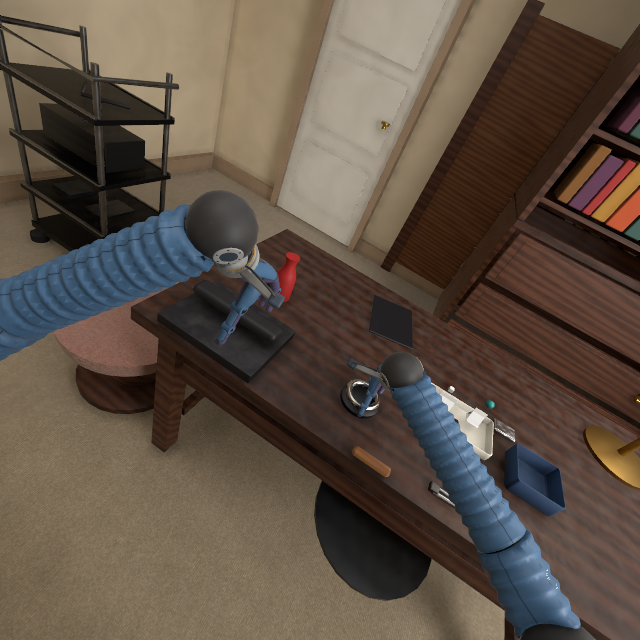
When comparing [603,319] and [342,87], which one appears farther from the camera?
[342,87]

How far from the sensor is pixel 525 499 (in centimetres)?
87.3

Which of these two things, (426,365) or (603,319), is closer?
(426,365)

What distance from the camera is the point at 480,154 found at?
8.207ft

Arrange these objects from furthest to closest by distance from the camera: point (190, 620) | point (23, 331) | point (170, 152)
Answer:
point (170, 152) > point (190, 620) > point (23, 331)

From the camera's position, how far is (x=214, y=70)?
3017 mm

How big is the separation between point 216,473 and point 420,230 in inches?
97.14

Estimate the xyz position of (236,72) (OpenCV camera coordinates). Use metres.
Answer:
(-0.761, -2.256, 3.084)

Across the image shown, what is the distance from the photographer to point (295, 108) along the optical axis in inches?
112.65

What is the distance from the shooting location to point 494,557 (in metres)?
0.54

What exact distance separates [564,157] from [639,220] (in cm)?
45.7

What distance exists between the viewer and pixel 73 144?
5.313 feet

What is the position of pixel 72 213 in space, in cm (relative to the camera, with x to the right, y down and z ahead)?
(-126.8, -54.6, 173.3)

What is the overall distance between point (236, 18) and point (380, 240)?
2.24 metres

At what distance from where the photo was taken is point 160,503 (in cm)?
123.8

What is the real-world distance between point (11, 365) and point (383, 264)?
271.8 centimetres

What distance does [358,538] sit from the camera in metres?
0.91

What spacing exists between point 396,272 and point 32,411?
9.118 feet

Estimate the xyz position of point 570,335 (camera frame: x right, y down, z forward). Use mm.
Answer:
(1460, 90, 1972)

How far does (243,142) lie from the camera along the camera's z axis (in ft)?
11.07

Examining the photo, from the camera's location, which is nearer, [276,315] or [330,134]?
[276,315]

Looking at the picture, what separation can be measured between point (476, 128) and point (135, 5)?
2.43 metres

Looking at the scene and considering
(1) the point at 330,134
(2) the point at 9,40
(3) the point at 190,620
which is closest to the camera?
(3) the point at 190,620
